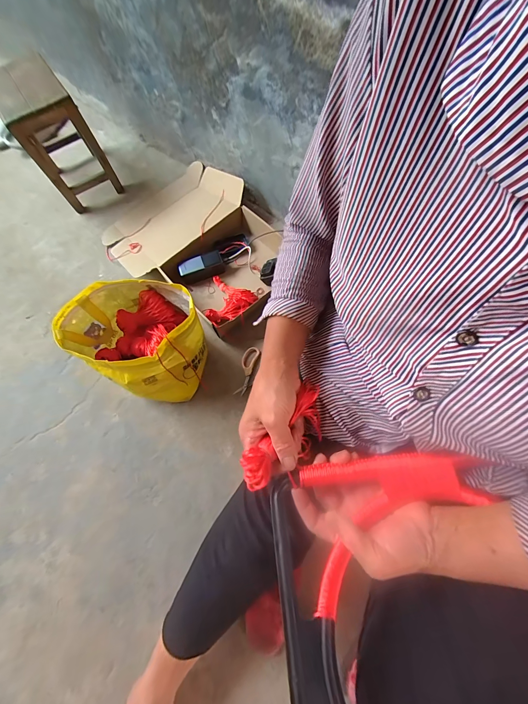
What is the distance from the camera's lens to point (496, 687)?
27.2 cm

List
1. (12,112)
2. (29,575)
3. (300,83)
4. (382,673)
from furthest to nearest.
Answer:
(12,112) → (29,575) → (300,83) → (382,673)

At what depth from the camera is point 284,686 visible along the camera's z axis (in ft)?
1.822

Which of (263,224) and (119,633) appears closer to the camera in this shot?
(119,633)

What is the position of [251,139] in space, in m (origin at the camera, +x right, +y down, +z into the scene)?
(-0.031, -0.539, 0.736)

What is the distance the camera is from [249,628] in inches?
21.89

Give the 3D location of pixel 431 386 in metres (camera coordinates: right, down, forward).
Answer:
(0.158, 0.033, 0.272)

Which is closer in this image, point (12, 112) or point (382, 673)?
point (382, 673)

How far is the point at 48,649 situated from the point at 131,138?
1.453 metres

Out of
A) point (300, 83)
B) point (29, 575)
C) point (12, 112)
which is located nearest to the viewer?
point (300, 83)

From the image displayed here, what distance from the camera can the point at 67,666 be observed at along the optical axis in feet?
1.886

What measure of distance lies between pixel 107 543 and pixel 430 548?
0.686 m

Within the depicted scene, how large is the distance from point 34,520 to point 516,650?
2.919 feet

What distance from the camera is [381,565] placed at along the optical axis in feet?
0.867

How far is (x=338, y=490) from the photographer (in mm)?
348

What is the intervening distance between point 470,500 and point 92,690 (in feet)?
2.581

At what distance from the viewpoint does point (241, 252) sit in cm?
85.1

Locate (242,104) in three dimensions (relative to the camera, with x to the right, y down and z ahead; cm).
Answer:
(-4.9, -56.6, 66.3)

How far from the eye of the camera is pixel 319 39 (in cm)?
48.8

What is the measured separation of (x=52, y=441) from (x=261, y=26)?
1.000m

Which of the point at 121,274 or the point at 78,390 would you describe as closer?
the point at 78,390

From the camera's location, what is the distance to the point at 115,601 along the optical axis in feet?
2.008

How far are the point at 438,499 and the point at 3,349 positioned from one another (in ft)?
3.619
